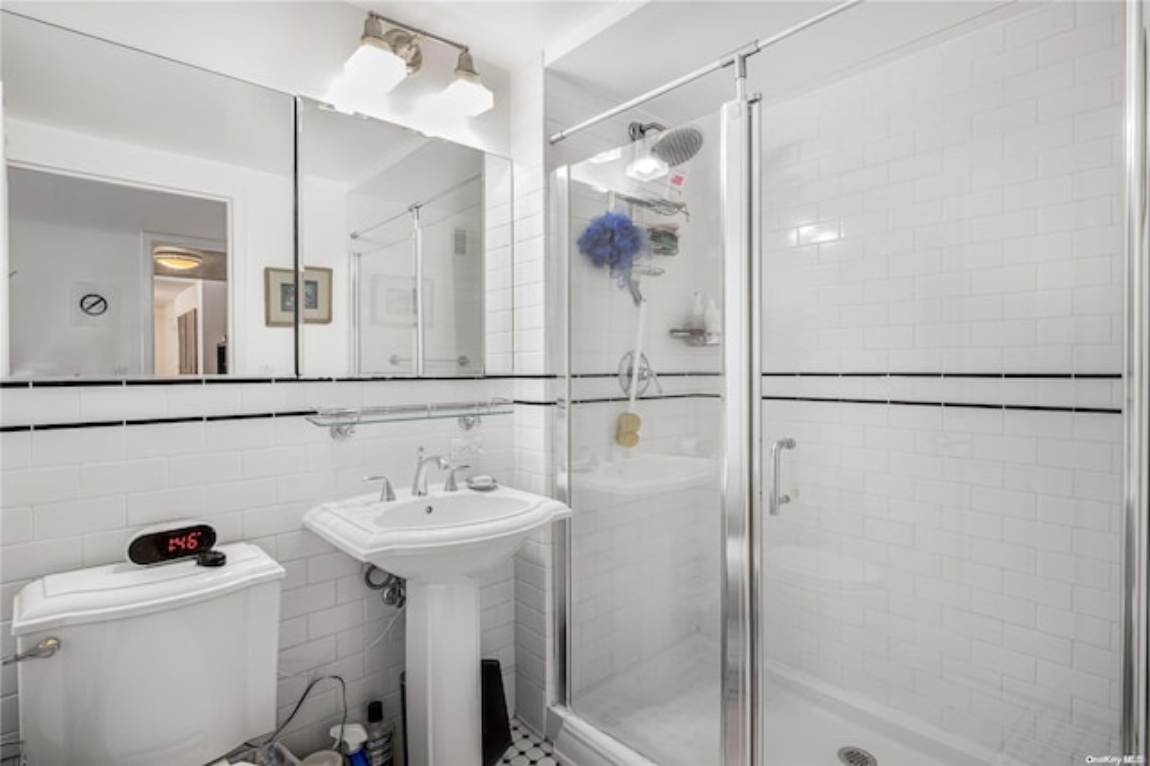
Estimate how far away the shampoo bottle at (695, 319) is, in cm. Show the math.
Opposite edges: (694, 292), (698, 345)
Actual size ≈ 15.9 cm
Size in pixels = √((698 - 694)² + (345 - 292)²) = 53 px
Focal length ≈ 560 px
Depth = focal length × actual size / size in pixels = 560 × 15.9 / 53 = 168.0 cm
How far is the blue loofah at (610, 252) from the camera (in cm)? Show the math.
Opposite edges: (585, 226), (639, 258)
Actual size ≈ 21.2 cm
Size in pixels = √((639 - 585)² + (258 - 226)²) = 63 px
Depth = focal length × actual size / size in pixels = 560 × 21.2 / 63 = 188.4 cm
